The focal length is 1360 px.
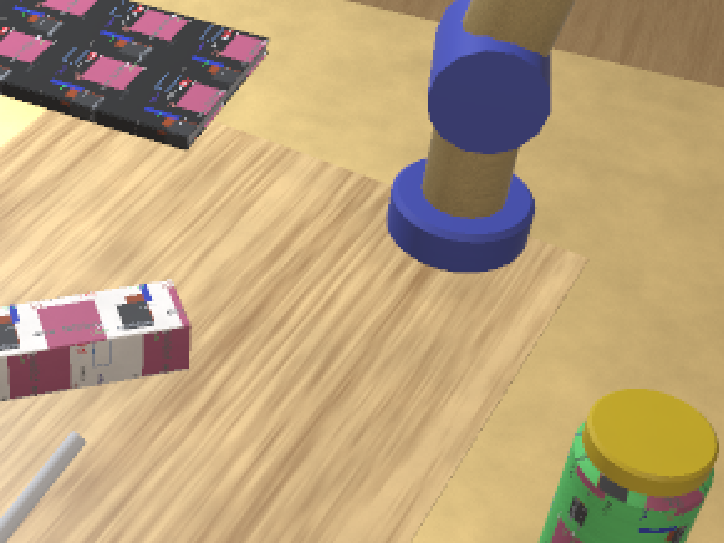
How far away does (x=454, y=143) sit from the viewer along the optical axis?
920mm

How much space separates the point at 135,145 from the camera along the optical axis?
1.056 metres

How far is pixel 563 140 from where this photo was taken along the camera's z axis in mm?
1126

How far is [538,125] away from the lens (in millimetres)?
906

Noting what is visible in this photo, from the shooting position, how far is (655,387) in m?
0.918
